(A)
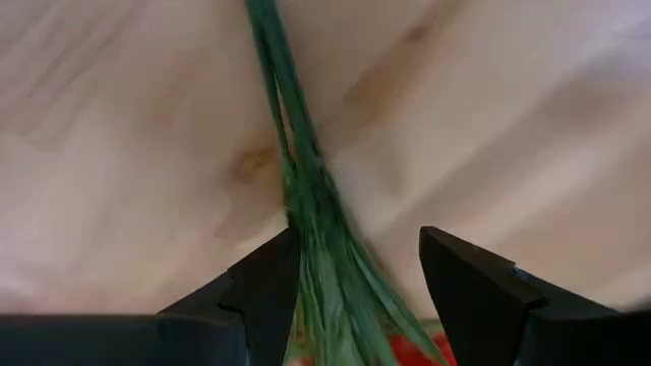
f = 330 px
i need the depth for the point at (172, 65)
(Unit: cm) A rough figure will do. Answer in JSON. {"answer_cm": 8}
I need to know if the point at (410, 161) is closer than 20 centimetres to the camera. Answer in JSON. {"answer": true}
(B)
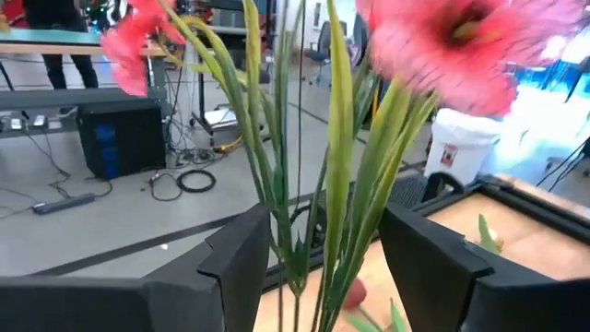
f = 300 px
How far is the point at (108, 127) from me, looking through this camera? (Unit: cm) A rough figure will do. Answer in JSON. {"answer_cm": 198}
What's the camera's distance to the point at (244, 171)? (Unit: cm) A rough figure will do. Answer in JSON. {"answer_cm": 243}
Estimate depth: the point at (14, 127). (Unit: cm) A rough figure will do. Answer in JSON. {"answer_cm": 202}
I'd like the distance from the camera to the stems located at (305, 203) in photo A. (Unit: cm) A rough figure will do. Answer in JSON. {"answer_cm": 11}
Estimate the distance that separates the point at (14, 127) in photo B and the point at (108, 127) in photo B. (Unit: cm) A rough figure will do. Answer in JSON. {"answer_cm": 67}
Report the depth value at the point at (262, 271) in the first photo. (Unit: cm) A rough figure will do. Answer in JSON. {"answer_cm": 7}
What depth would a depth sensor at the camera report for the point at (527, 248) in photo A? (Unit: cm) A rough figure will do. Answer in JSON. {"answer_cm": 15}
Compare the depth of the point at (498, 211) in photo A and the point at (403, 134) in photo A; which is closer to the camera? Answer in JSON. {"answer": "point at (403, 134) in photo A"}
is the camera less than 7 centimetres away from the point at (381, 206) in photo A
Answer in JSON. {"answer": false}
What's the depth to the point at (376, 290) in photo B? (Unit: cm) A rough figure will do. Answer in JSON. {"answer_cm": 40}
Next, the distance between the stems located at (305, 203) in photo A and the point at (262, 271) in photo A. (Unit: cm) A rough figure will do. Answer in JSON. {"answer_cm": 4}
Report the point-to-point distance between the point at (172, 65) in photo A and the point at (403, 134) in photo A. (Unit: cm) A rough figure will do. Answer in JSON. {"answer_cm": 7}
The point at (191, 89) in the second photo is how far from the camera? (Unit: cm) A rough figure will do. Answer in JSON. {"answer_cm": 323}
